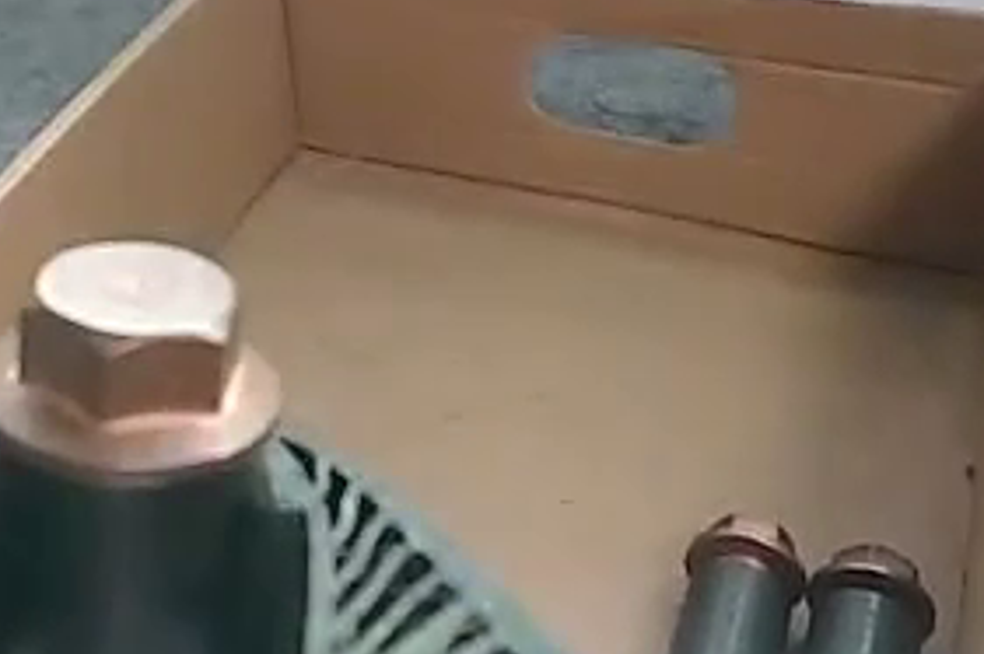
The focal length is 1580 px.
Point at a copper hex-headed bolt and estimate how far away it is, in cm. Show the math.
Location: (127, 375)
Edge pixels: (126, 243), (126, 477)
Size in pixels = 477 - 243 = 234 px
Actual size ~ 1.7 cm
Distance = focal length * actual size / size in pixels = 1580 * 1.7 / 234 = 11.5 cm
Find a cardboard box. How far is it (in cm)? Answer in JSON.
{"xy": [597, 340], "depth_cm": 35.3}
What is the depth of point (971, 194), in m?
0.35
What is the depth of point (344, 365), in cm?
35.2
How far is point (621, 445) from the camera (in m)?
0.33
